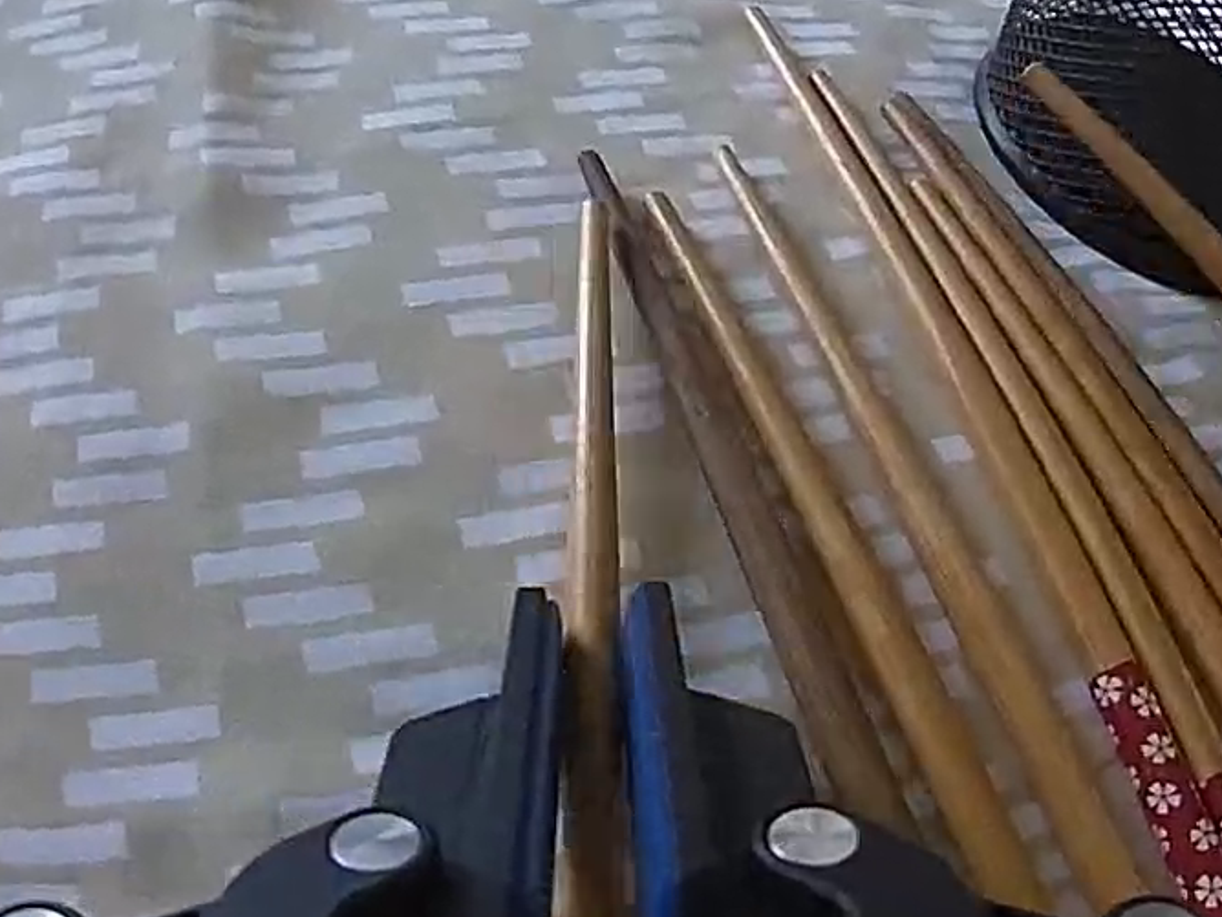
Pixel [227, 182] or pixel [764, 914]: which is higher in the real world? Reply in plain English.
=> It's pixel [764, 914].
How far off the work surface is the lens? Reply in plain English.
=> The camera is at 4.9 inches.
